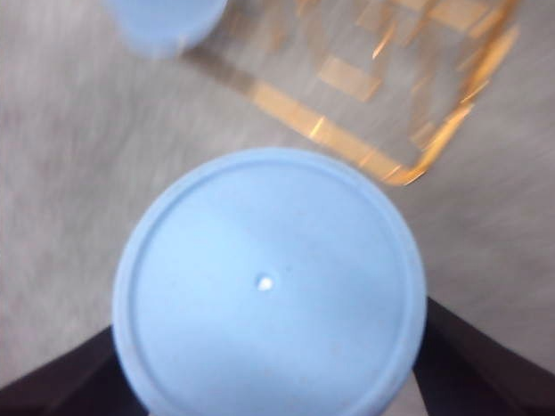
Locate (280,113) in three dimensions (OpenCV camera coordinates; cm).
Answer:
(0.2, -7.1, 30.0)

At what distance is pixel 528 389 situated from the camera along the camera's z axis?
0.066m

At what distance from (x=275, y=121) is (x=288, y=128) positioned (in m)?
0.011

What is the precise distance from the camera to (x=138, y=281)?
77mm

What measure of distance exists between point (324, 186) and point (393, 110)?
228 millimetres

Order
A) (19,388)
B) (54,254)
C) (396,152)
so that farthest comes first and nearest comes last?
1. (54,254)
2. (396,152)
3. (19,388)

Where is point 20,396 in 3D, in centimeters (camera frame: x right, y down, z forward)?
(-4.3, 3.1, 6.8)

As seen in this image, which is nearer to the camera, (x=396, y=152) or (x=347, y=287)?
(x=347, y=287)

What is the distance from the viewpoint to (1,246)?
0.306m

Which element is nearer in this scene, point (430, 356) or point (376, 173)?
point (430, 356)

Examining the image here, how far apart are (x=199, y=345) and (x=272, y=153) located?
40 millimetres

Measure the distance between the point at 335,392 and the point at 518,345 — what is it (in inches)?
8.50

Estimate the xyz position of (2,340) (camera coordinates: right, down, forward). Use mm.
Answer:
(-191, 92, 284)

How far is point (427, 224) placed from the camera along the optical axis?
0.259 metres

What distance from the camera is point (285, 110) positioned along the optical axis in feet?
0.984

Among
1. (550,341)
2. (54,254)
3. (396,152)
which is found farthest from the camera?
(54,254)

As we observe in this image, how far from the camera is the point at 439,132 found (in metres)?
0.274

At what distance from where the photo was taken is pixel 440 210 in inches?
10.24

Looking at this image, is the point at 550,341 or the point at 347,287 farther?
the point at 550,341

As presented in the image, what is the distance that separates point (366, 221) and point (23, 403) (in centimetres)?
6.7

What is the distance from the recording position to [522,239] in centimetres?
24.7

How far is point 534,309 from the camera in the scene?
0.235 metres

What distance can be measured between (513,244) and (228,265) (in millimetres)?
231
